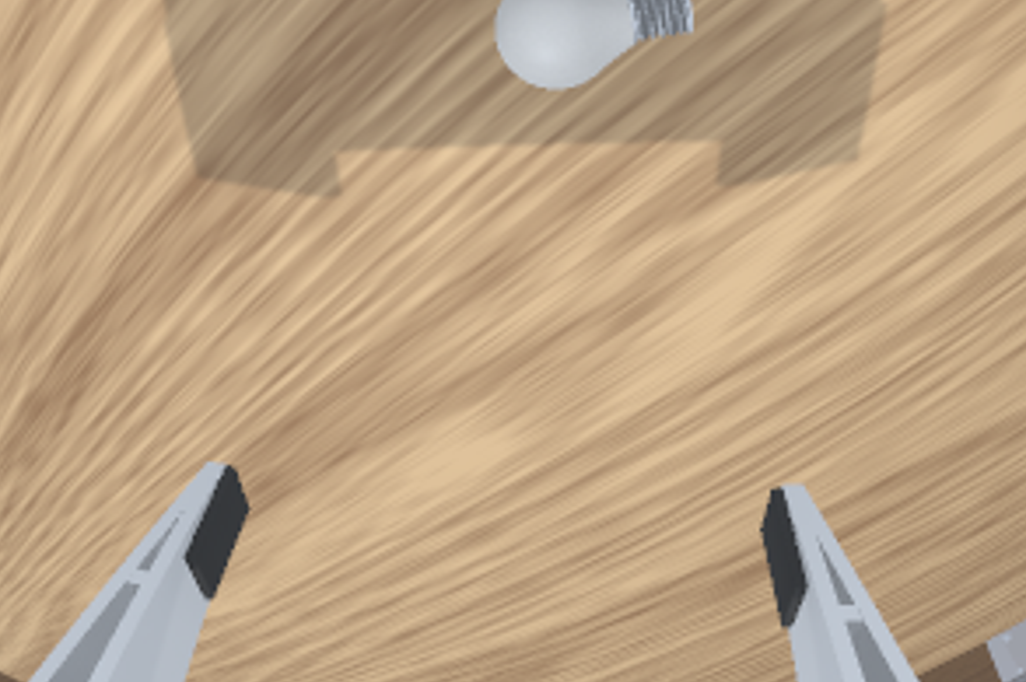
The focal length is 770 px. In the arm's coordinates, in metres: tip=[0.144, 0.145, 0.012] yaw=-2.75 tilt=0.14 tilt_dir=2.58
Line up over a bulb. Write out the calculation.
Bulb: at (583, 22)
Spot straight below the gripper: (497, 185)
Gap right in the image ~ 0.017 m
Gap up in the image ~ 0.048 m
Image right, in the arm's axes = (cos(yaw), sin(yaw)) = (cos(-2.75), sin(-2.75)) = (-0.924, -0.382)
Image up, in the arm's axes = (-sin(yaw), cos(yaw)) = (0.382, -0.924)
Move = gap right * image right + gap up * image up = 0.017 * (-0.924, -0.382) + 0.048 * (0.382, -0.924) = (0.003, -0.051) m
Target = tip + move = (0.144, 0.145) + (0.003, -0.051) = (0.147, 0.094) m
Length of the move = sqrt(0.003**2 + (-0.051)**2) = 0.051 m
Already lined up (within 0.02 m)? 0.051 >= 0.02, so no
